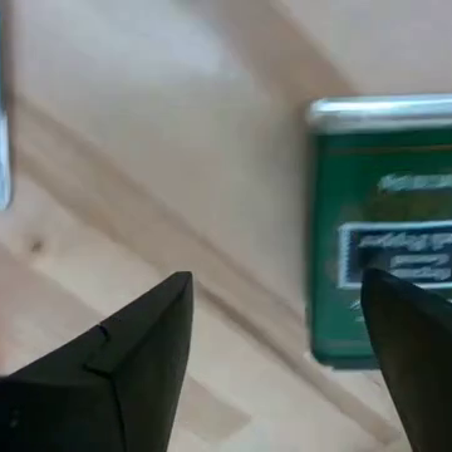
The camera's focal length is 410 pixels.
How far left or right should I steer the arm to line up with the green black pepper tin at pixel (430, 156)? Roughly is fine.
Should be 0.03m right.
